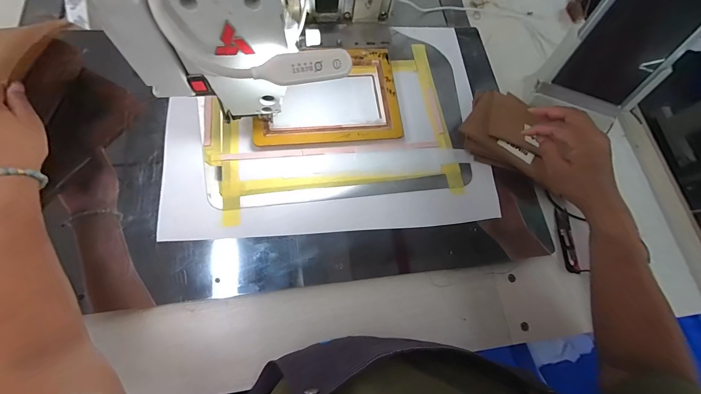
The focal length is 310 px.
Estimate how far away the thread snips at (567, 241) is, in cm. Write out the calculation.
Opposite edges: (558, 208), (576, 273)
Actual span ≈ 10.9 cm
Span in pixels = √((576 − 558)² + (273 − 208)²) = 67 px
Depth = focal length × actual span / span in pixels = 310 × 10.9 / 67 = 50.4 cm
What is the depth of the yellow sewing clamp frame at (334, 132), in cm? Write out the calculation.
Opposite edges: (252, 121), (400, 110)
Actual span ≈ 23.6 cm
Span in pixels = √((400 − 252)² + (121 − 110)²) = 148 px
Depth = focal length × actual span / span in pixels = 310 × 23.6 / 148 = 49.4 cm
